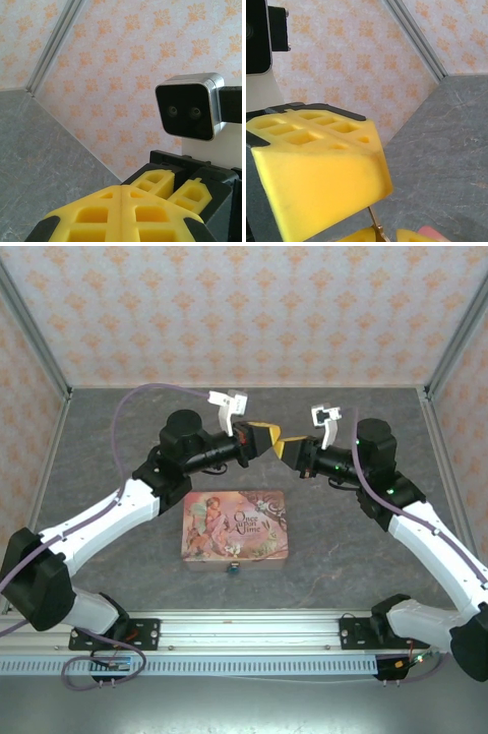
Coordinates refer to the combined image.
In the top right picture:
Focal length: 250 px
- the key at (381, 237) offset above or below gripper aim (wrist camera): 0.6 centimetres up
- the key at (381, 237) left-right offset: 0.3 centimetres to the left
